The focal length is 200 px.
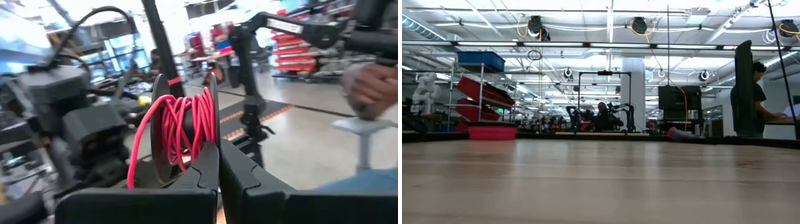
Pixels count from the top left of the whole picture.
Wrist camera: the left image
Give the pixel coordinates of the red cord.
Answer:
(181,121)

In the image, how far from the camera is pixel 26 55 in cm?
95.6

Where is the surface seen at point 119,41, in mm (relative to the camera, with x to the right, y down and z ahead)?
(-1987, -1755, 4886)

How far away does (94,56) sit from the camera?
483.1 cm

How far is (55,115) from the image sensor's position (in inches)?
8.36

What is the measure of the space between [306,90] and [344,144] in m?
1.81

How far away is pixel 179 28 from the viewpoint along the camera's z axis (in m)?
5.58

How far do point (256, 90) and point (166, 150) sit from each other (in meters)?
0.64

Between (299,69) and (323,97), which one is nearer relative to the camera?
(323,97)

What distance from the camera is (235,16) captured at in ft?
18.14

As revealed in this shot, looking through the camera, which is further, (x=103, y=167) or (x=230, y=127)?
(x=230, y=127)

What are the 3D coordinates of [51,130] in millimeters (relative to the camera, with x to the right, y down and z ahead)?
(-163, 18, 218)

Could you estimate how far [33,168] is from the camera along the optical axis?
2.06 meters

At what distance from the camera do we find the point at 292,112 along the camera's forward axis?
2.75 metres

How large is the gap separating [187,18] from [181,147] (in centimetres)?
604.0

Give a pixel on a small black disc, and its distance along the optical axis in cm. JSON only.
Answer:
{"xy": [158, 144], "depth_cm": 12.0}

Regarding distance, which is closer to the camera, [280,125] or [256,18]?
[256,18]

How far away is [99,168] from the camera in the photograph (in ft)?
0.66

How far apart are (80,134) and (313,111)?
2923 mm
